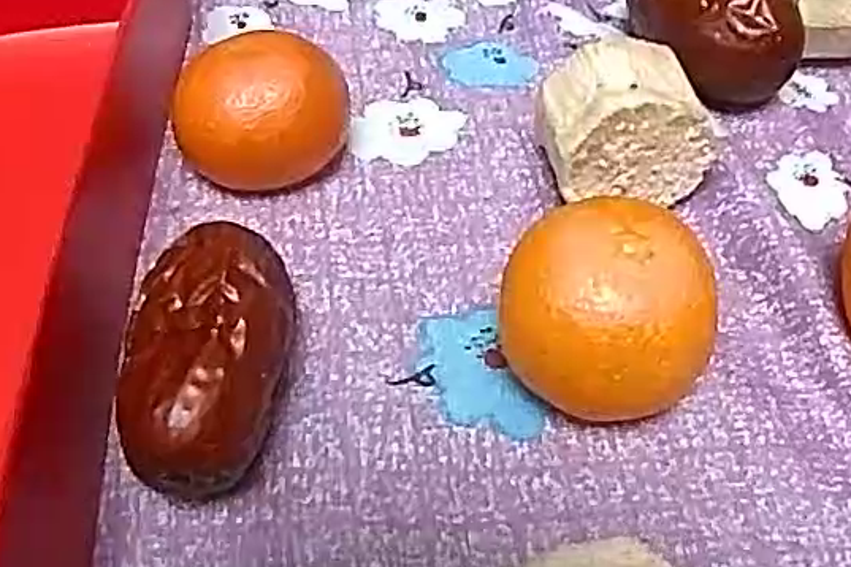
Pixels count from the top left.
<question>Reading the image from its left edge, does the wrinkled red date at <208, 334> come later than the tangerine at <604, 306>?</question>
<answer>no</answer>
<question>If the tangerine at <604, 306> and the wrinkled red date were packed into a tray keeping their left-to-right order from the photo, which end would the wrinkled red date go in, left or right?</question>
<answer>left</answer>
